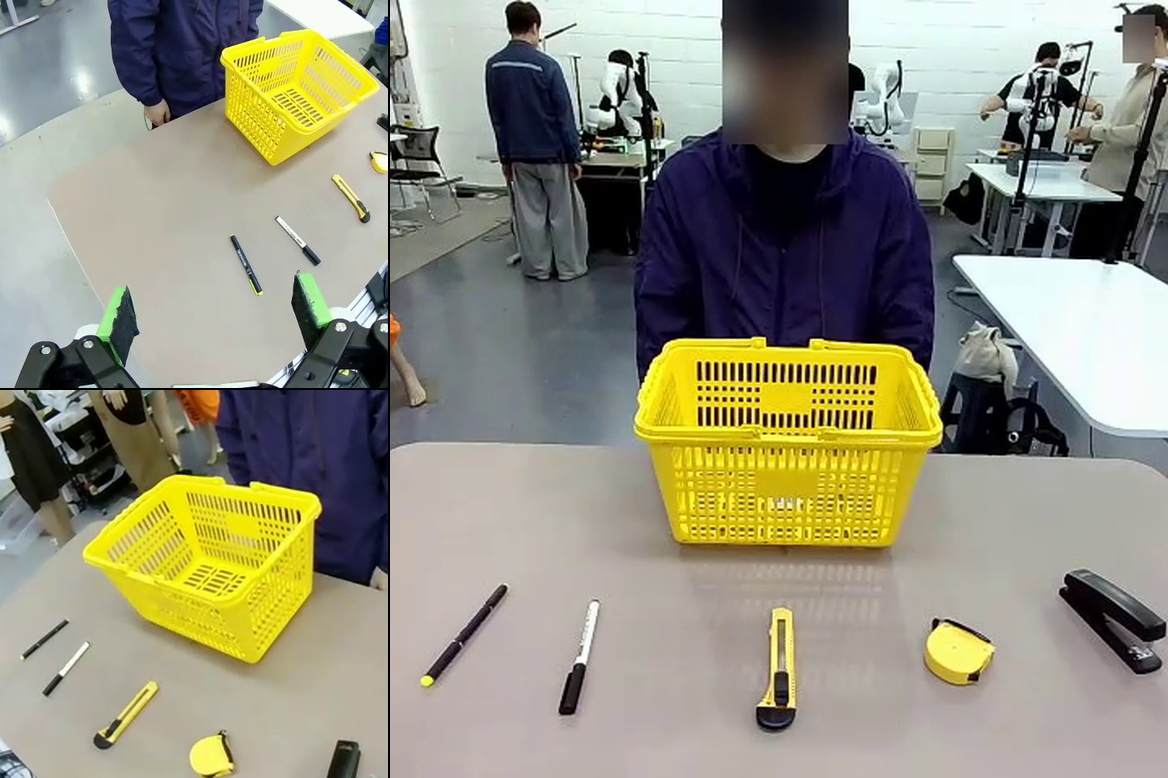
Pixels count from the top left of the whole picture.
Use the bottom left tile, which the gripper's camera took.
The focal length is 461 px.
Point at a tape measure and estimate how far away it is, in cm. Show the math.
Pixel: (213, 755)
Edges: (190, 762), (230, 751)
Apparent size = sqrt((230 - 190)^2 + (762 - 751)^2) = 41 px
Actual size: about 5.8 cm
Depth = focal length * actual size / apparent size = 461 * 5.8 / 41 = 65.2 cm
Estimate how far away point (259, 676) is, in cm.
73.3
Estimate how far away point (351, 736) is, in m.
0.62
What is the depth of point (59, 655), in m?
0.91
